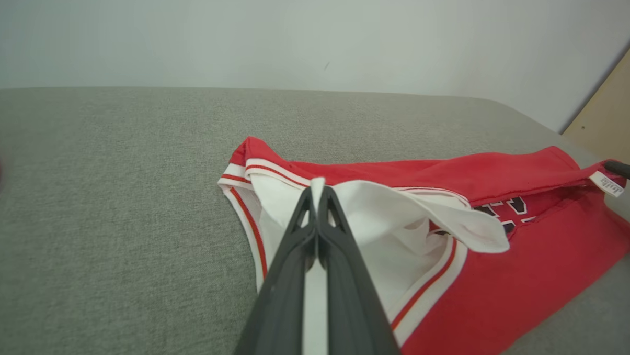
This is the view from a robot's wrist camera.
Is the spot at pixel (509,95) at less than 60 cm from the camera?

no

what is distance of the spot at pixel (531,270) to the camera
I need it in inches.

8 in, roughly.

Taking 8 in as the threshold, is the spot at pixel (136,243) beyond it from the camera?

no

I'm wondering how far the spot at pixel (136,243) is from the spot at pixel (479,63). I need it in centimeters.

The distance is about 88 cm.

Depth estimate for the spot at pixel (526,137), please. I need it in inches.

15 in, roughly.

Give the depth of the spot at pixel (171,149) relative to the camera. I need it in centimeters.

Approximately 21 cm.

